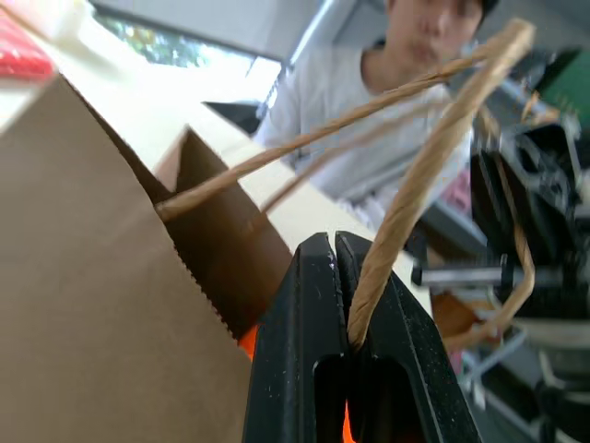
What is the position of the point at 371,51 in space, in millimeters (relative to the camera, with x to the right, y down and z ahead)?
(165, -362, 773)

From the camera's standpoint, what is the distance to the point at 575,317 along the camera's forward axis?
177 millimetres

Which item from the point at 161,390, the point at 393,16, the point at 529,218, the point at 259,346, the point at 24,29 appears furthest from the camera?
the point at 393,16

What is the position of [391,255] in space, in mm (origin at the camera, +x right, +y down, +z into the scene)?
(16, 6, 61)

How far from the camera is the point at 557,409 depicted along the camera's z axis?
0.263 meters

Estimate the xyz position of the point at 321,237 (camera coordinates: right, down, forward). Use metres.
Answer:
(0.006, 0.004, 0.086)

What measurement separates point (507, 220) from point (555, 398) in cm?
20.7

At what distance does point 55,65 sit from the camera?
45.8 centimetres

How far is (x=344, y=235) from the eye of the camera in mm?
86

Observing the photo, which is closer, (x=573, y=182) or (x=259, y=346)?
(x=259, y=346)

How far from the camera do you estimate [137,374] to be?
0.085 metres

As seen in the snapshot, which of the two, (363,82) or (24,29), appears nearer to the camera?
(24,29)

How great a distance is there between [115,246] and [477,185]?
0.414 ft

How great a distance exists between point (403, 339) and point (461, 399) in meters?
0.012

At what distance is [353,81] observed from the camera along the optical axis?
78.4 centimetres

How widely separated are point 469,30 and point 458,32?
0.081 feet

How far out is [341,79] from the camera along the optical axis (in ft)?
2.613

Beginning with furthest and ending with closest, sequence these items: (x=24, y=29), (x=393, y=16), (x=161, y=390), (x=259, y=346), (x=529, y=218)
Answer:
(x=393, y=16) → (x=24, y=29) → (x=529, y=218) → (x=161, y=390) → (x=259, y=346)

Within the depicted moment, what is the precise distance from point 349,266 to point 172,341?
4.8cm

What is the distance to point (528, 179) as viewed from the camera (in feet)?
0.448

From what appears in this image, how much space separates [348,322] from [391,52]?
0.755 metres

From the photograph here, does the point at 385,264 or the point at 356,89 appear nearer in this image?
the point at 385,264

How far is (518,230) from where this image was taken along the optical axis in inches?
5.71
